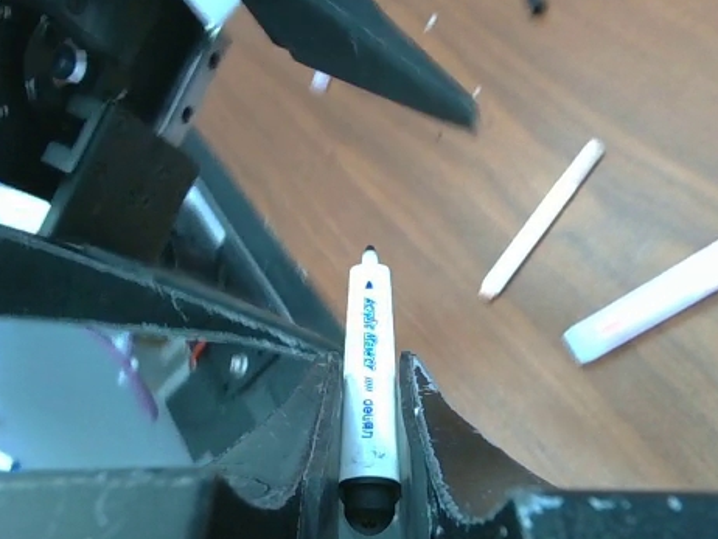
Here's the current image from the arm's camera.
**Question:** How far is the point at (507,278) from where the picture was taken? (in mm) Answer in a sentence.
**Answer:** The estimated depth of the point at (507,278) from the camera is 400 millimeters.

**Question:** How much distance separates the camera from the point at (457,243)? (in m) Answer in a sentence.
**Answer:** Looking through the camera, the point at (457,243) is about 0.431 meters away.

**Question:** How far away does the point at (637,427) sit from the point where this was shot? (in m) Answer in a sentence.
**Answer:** From where the picture was taken, the point at (637,427) is about 0.337 meters away.

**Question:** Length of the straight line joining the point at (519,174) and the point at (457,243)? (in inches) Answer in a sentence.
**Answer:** In the real scene, the point at (519,174) and the point at (457,243) are separated by 2.5 inches, point to point.

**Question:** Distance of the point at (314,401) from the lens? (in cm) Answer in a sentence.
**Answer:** Measured from the camera, the point at (314,401) is 10.9 centimeters away.

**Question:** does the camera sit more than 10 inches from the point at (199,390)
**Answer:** Yes.

